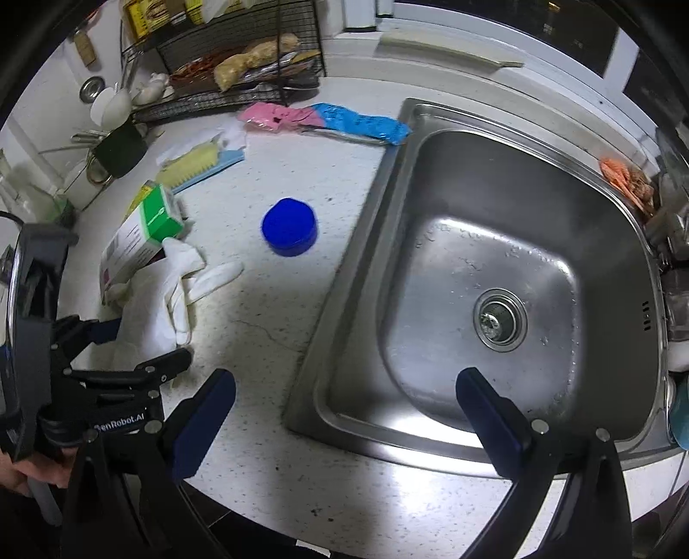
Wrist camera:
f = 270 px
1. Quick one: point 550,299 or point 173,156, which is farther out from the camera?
point 550,299
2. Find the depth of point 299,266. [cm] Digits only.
19.9
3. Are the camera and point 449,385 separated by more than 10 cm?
yes
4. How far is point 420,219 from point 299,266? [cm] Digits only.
27.1
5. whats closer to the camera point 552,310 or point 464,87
point 464,87
